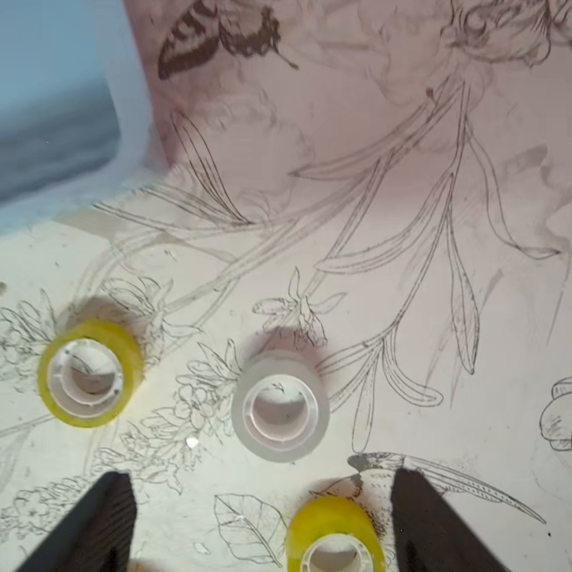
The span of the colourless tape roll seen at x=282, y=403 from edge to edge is 4.8 cm.
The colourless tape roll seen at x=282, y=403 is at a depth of 21.2 cm.
